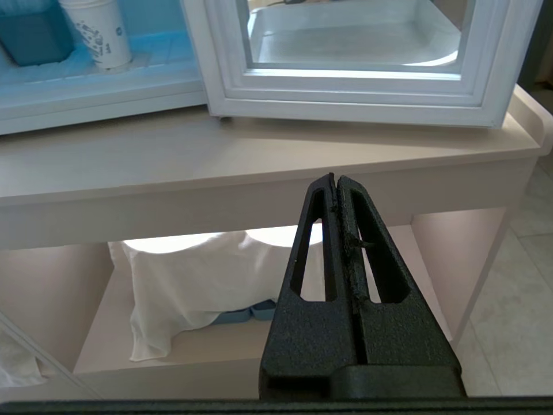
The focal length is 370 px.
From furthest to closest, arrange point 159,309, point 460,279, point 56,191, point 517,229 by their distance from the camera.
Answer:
point 517,229 → point 159,309 → point 460,279 → point 56,191

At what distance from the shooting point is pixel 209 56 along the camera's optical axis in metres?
0.453

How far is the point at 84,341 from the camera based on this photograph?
86.1 cm

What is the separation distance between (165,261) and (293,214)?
341mm

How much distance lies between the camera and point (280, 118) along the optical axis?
522mm

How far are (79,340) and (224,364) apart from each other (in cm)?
32.5

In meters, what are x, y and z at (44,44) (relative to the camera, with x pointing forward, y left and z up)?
(0.595, 0.352, 0.248)

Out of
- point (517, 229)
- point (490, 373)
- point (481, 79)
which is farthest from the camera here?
point (517, 229)

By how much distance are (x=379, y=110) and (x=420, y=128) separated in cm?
6.6

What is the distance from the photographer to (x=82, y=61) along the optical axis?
60.5cm

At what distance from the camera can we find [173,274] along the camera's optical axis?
29.00 inches

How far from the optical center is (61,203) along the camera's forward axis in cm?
47.6

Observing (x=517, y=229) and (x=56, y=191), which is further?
(x=517, y=229)

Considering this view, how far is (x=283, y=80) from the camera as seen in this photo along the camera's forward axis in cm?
46.0

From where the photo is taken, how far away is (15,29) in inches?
22.60

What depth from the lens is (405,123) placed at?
442 millimetres

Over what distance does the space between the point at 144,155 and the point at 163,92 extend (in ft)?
0.339

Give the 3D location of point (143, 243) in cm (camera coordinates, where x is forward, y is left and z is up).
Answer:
(72.3, 24.8, -6.8)

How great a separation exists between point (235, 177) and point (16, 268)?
1.644 ft

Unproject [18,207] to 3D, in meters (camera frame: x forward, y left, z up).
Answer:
(0.481, 0.315, 0.000)

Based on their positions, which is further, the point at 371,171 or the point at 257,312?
the point at 257,312

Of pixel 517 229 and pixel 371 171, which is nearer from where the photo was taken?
pixel 371 171

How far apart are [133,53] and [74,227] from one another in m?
0.288
